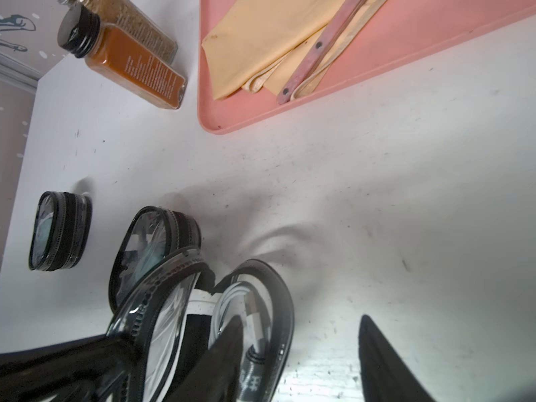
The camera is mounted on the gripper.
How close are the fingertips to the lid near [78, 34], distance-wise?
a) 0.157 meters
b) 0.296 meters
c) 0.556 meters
b)
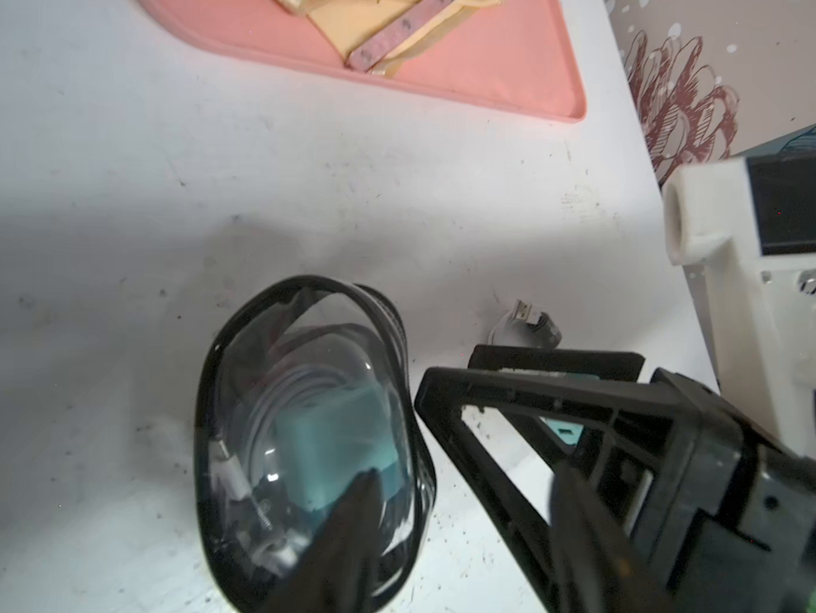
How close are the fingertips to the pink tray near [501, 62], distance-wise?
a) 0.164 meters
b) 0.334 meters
b)
